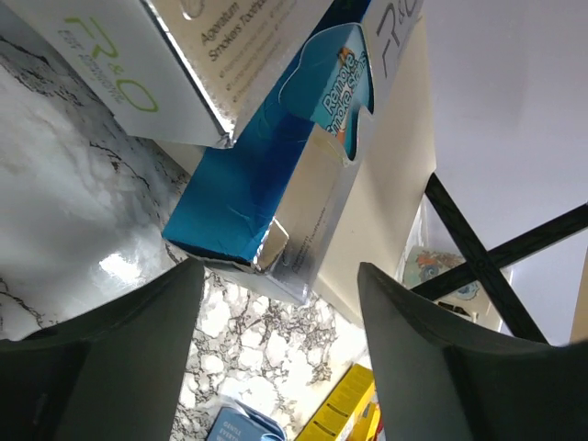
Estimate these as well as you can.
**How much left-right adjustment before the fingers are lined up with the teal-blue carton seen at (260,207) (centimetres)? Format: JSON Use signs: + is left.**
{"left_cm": 0.5}

